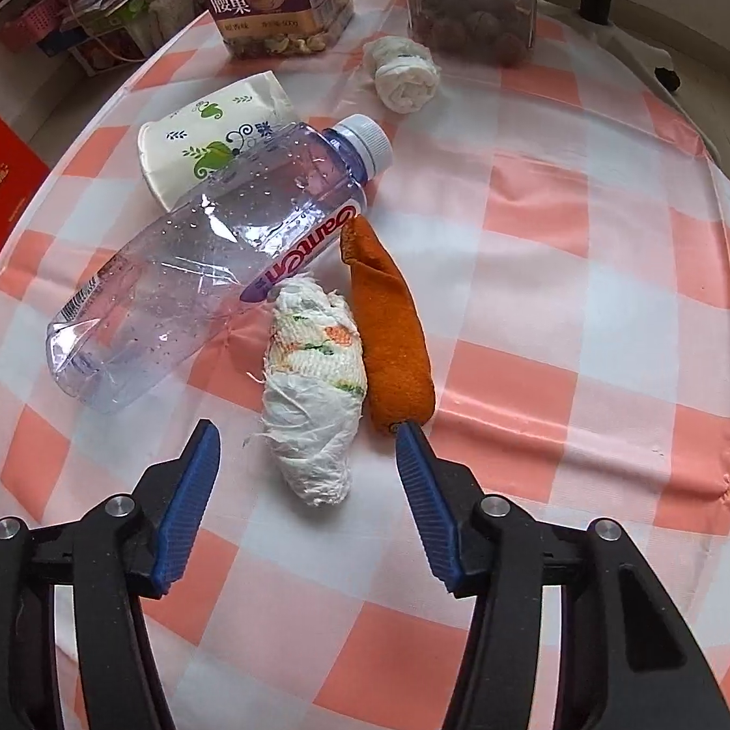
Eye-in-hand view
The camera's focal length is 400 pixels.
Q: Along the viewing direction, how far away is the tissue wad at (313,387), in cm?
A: Looks like 13.4 centimeters.
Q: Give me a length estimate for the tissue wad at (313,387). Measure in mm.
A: Best guess, 83 millimeters.
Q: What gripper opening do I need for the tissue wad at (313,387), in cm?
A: My estimate is 3.6 centimeters.
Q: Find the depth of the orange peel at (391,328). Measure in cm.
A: I'd estimate 14.9 centimeters.
